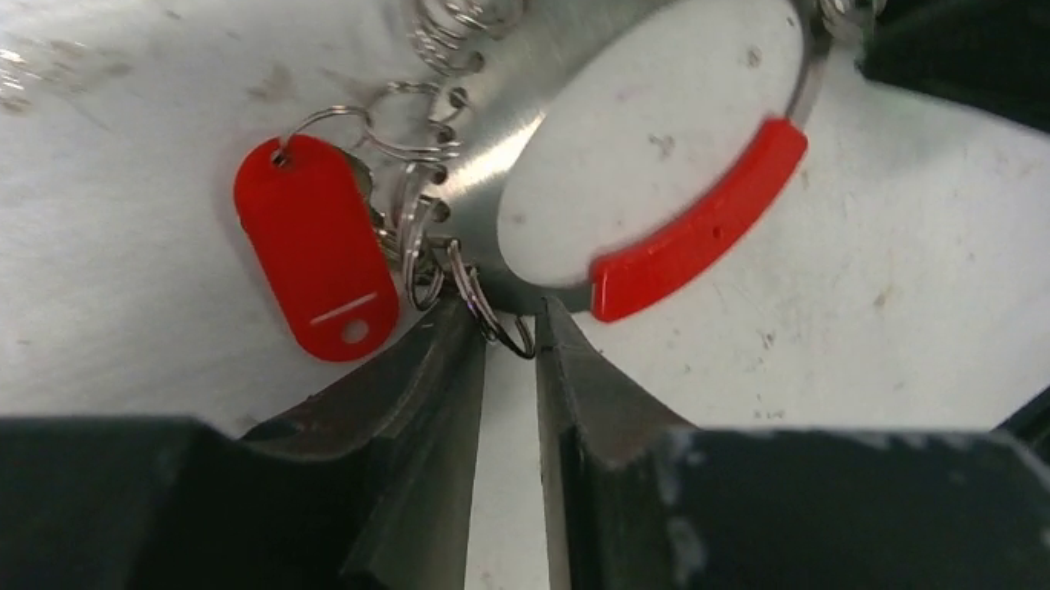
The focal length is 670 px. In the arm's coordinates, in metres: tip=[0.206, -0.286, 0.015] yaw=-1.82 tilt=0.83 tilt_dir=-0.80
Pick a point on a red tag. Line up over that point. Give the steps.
Red tag: pixel (305, 215)
Going straight down, the gripper lands at: (490, 298)
Offset right in the image ≈ -0.041 m
Offset up in the image ≈ 0.025 m
Image right, in the arm's axes = (cos(yaw), sin(yaw)) = (cos(-1.82), sin(-1.82)) = (-0.247, -0.969)
Image up, in the arm's axes = (-sin(yaw), cos(yaw)) = (0.969, -0.247)
Move = offset right × image right + offset up × image up = -0.041 × (-0.247, -0.969) + 0.025 × (0.969, -0.247) = (0.034, 0.034) m
Goal = tip + move = (0.206, -0.286) + (0.034, 0.034) = (0.240, -0.252) m
Length of the move = √(0.034² + 0.034²) = 0.048 m
Lined up before the move (within 0.02 m)? 0.048 ≥ 0.02, so no
